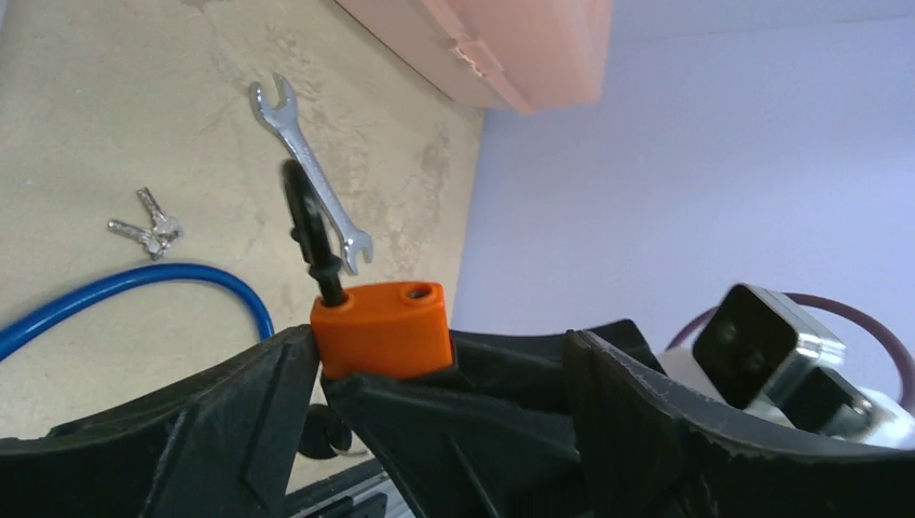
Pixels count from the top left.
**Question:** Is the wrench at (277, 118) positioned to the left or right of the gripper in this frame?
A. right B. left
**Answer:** B. left

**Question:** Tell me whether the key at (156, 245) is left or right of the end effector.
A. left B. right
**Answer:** A. left

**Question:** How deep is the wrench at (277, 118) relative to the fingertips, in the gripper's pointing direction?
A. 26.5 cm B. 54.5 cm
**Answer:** A. 26.5 cm

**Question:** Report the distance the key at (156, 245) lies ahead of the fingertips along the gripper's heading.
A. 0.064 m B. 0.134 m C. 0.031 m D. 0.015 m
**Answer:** B. 0.134 m

